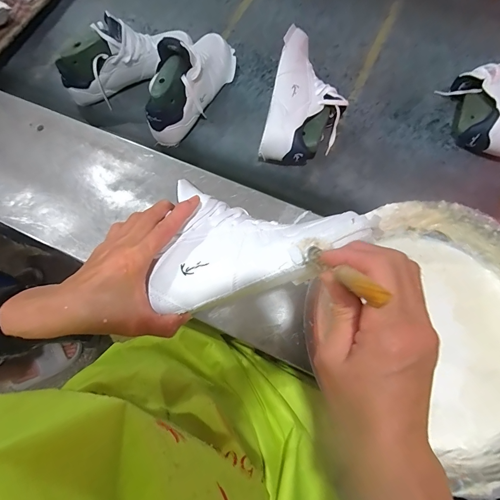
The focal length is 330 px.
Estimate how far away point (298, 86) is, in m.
0.566
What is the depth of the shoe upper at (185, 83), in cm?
63.6
